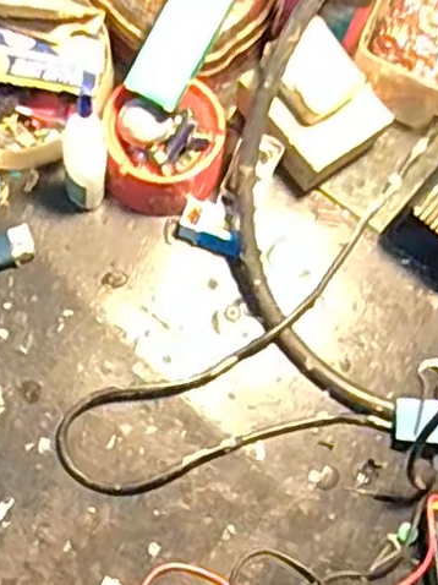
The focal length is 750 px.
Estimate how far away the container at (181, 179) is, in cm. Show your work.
Edges: (198, 79), (198, 198)
Actual span ≈ 7.9 cm
Span in pixels = 198 - 79 = 119 px
Depth = focal length * actual span / span in pixels = 750 * 7.9 / 119 = 49.8 cm
